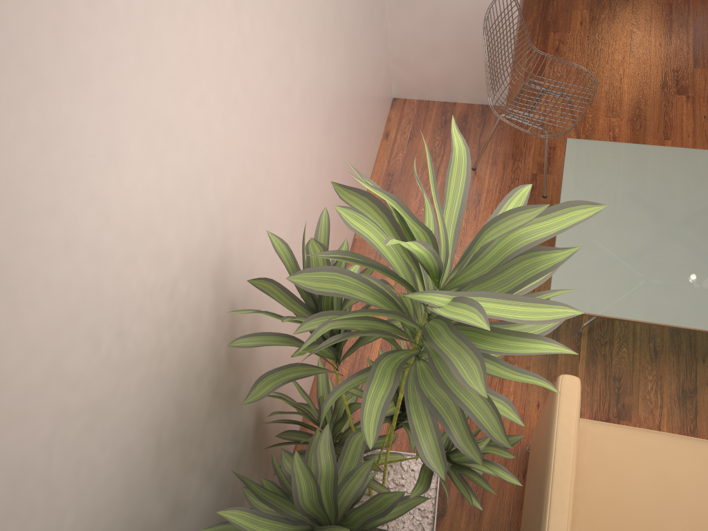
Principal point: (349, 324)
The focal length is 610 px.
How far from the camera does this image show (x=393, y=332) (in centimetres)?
139

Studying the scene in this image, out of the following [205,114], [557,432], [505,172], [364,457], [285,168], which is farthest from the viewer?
[505,172]

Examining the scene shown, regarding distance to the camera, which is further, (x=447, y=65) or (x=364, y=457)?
(x=447, y=65)

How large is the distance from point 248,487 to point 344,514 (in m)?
0.27

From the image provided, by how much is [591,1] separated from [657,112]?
3.55 feet

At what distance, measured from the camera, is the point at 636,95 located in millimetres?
3695

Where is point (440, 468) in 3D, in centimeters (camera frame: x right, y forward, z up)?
(20, 136, -32)

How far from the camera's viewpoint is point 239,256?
1966mm

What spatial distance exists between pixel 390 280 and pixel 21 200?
2393 millimetres

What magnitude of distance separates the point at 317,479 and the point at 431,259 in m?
0.70

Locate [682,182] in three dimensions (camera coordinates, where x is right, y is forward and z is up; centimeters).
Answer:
(147, 270, 63)

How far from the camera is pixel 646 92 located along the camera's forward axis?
3.70 metres

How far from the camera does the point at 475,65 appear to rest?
11.7ft

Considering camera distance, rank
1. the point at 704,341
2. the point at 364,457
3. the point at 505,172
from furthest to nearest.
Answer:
the point at 505,172 > the point at 704,341 > the point at 364,457

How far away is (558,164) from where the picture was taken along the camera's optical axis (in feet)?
11.6

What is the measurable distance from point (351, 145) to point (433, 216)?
1886mm

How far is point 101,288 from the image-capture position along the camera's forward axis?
1.29 meters

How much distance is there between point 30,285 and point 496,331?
870 mm

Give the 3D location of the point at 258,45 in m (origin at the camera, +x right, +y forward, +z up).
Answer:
(-0.28, 1.87, 0.85)

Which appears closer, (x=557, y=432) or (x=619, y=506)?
(x=557, y=432)

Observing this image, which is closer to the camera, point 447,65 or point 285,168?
point 285,168

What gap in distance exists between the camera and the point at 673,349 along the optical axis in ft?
9.61

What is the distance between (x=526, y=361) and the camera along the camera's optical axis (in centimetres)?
299
